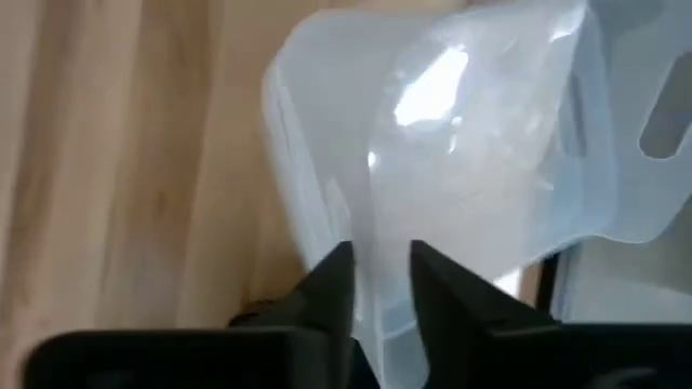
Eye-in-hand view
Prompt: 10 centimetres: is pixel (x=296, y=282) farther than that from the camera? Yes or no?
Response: Yes

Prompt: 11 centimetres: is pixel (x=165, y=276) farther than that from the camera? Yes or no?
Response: Yes

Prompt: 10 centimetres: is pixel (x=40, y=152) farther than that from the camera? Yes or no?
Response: Yes

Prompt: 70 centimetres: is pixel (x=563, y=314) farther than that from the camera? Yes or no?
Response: No

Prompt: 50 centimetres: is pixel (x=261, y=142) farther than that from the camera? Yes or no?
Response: No

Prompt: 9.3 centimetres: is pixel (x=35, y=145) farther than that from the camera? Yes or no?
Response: Yes

